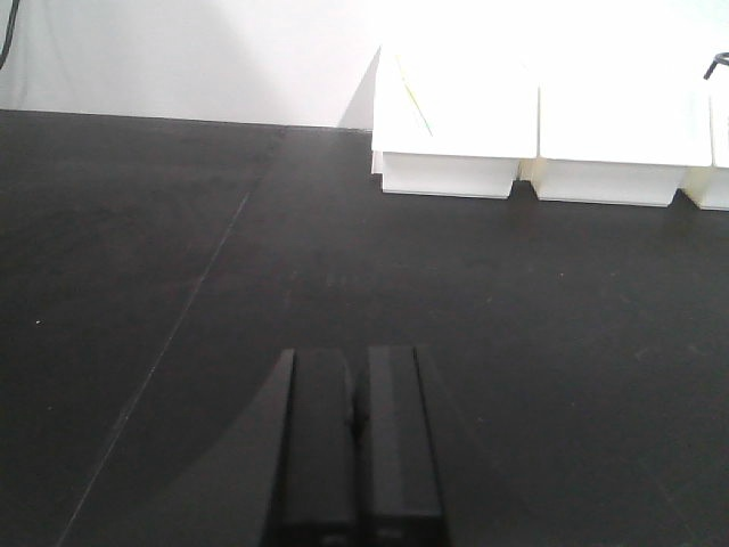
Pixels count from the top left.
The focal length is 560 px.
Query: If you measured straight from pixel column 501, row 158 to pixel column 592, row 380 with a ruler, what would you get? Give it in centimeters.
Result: 24.6
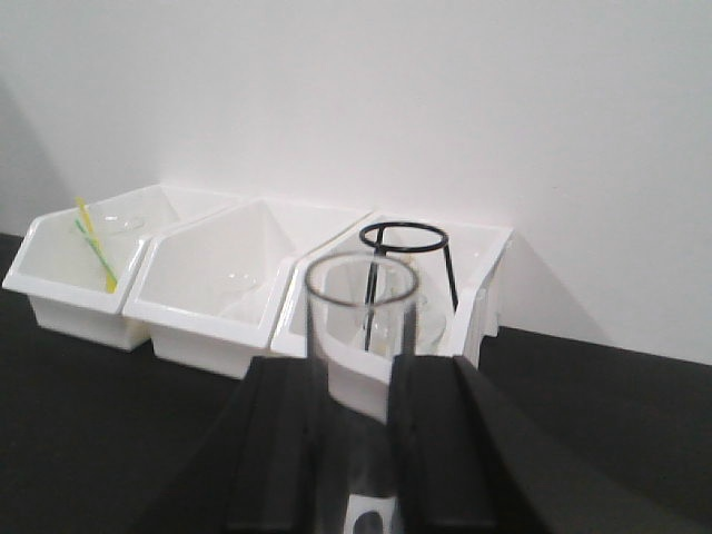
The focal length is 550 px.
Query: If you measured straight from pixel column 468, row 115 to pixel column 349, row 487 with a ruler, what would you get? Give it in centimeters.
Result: 51.1
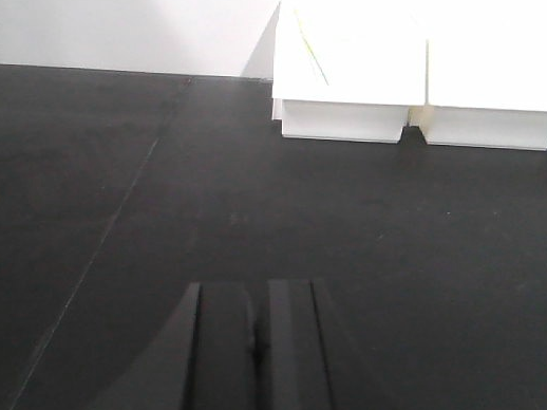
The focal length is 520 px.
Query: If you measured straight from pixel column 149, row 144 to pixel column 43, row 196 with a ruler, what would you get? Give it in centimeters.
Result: 13.3
